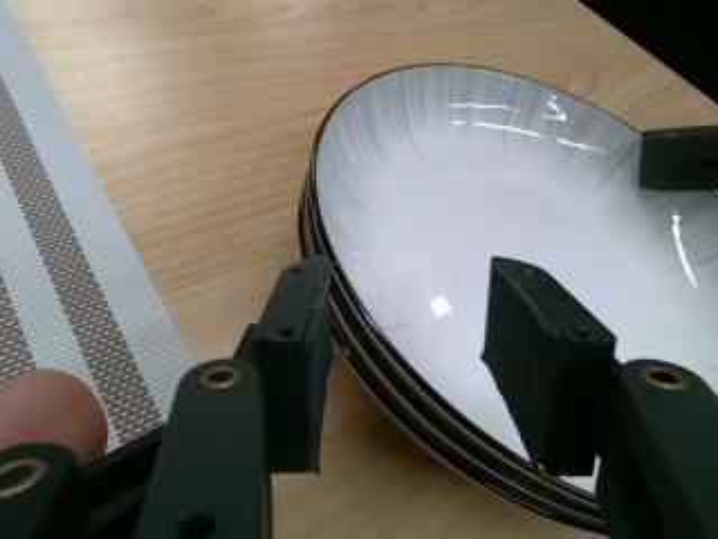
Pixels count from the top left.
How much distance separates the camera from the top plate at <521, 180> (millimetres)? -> About 217 mm
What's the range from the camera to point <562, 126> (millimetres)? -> About 217 mm
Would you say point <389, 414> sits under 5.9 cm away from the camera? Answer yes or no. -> No
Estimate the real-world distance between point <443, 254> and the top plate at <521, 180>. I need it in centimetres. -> About 6.2 cm
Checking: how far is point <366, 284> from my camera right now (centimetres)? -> About 16.0 cm
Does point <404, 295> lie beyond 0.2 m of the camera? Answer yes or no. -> No
